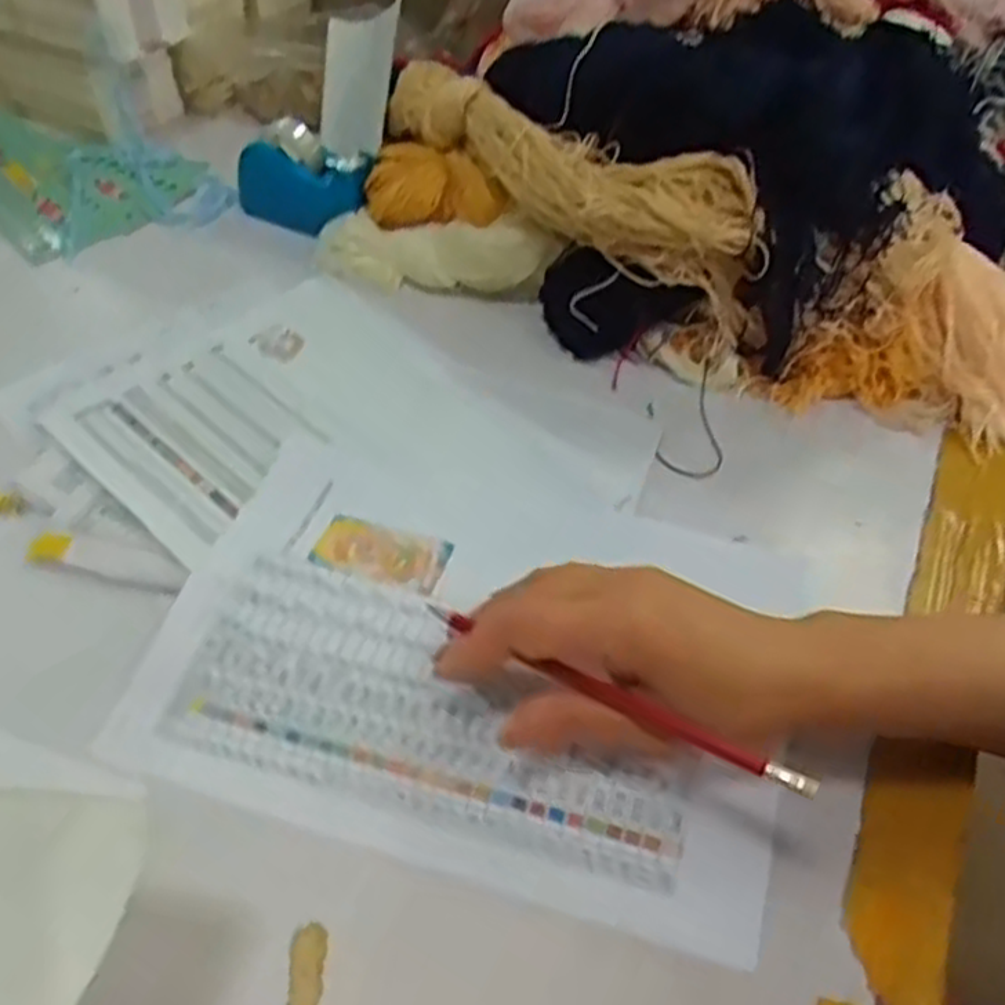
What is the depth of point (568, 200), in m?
0.607
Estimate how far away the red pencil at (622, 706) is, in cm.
40.3
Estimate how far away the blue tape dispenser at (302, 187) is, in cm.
73.8
